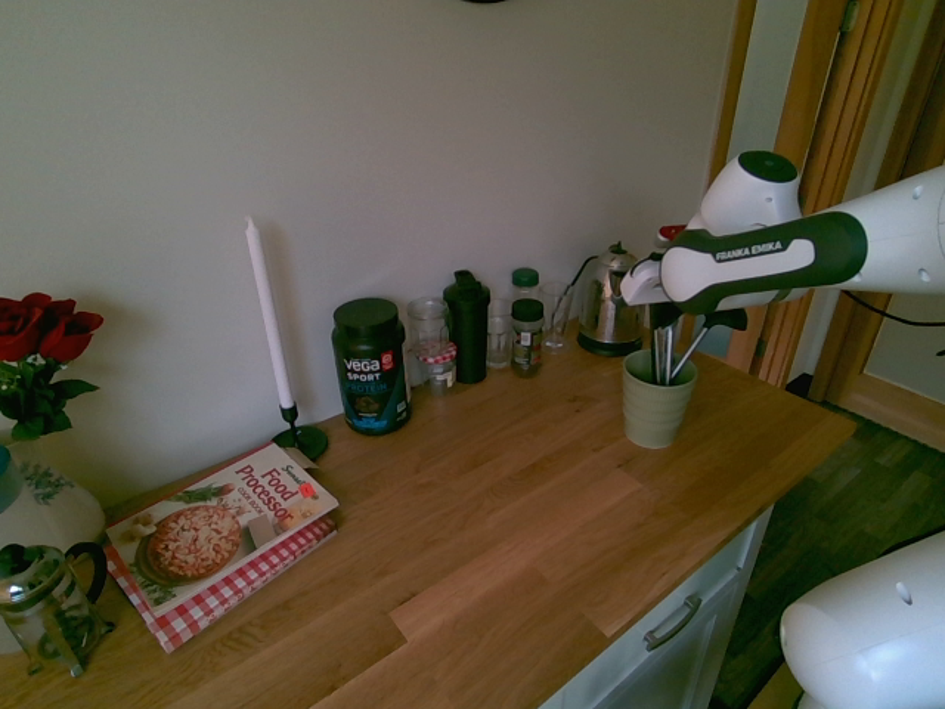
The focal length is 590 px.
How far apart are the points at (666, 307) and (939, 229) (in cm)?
46.3
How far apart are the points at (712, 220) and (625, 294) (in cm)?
16.7
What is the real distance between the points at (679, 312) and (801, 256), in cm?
39.7
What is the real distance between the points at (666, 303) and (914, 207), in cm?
43.6
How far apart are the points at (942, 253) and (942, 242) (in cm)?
0.8
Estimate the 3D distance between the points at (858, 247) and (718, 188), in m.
0.248
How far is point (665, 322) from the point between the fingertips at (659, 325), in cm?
1.7
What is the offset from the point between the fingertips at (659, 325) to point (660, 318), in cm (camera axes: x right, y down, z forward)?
-1.1, -1.0, -4.3
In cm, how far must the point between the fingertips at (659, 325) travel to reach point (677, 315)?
4.7
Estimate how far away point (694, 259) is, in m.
0.642
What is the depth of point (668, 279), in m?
0.683
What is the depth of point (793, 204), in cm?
65.8
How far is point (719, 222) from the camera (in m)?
0.715
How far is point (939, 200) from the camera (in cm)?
44.5
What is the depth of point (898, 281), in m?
0.483
